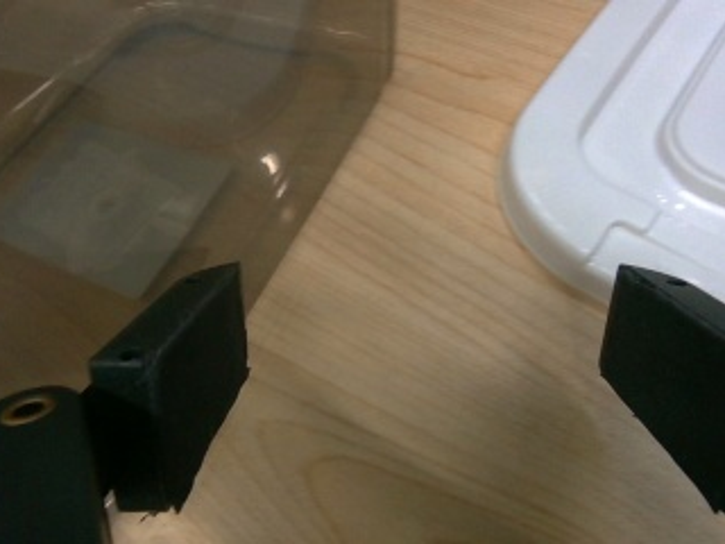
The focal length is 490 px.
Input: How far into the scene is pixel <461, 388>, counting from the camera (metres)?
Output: 0.115 m.
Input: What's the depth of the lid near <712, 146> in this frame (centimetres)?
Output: 12.8 cm.
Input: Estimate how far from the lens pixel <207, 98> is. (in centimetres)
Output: 17.8 cm.
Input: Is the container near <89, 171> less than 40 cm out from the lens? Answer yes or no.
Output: Yes.
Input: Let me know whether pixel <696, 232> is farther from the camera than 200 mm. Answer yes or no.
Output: No.
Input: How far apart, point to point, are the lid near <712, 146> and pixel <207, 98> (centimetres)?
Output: 16.0 cm.
